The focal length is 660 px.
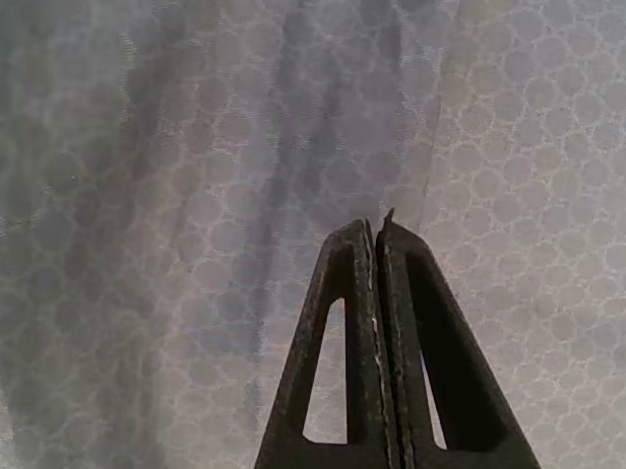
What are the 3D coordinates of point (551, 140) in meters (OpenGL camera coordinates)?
(0.056, 0.022, -0.156)

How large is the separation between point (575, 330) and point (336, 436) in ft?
0.221

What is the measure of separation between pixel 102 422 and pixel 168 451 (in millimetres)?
24

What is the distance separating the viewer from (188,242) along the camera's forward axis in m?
0.139

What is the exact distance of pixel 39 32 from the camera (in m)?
0.111

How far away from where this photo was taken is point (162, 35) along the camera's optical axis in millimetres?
124

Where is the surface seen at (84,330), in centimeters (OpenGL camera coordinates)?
(-4.3, -1.8, -12.4)

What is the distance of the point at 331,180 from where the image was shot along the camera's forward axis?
14.0 cm

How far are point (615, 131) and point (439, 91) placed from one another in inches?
1.84

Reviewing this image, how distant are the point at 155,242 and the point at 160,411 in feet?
0.127

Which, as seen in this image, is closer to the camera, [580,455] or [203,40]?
[203,40]

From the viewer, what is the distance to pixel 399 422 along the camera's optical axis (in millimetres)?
83

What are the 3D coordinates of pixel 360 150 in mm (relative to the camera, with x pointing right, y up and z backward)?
(10, 17, -139)

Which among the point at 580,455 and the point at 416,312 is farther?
the point at 580,455

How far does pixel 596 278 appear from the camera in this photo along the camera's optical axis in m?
0.165

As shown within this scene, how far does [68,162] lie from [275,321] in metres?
0.057

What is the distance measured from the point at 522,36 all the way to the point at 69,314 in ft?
0.368

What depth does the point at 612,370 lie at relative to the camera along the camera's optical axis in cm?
17.3

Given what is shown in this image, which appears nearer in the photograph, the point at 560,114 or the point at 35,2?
the point at 35,2

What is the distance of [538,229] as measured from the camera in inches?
6.35

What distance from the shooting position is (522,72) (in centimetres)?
15.0
